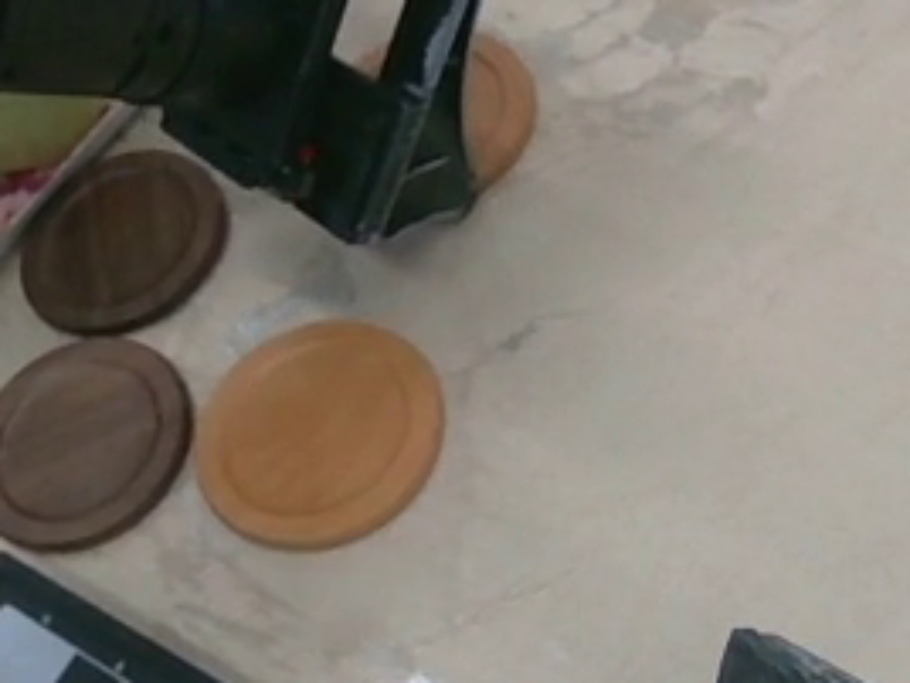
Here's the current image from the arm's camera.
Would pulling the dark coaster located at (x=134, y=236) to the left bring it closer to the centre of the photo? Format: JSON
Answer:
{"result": "no"}
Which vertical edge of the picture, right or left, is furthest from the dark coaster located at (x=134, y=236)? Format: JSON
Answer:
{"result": "right"}
